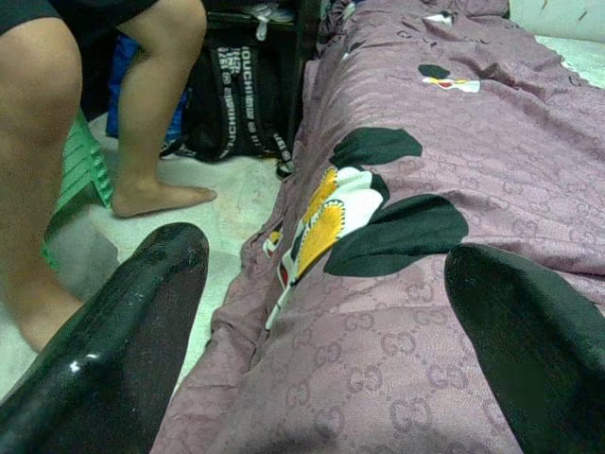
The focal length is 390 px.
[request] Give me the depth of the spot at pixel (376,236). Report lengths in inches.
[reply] ~10.9 inches
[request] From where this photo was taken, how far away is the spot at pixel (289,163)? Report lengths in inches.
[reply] ~45.2 inches
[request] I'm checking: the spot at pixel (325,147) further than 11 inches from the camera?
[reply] yes
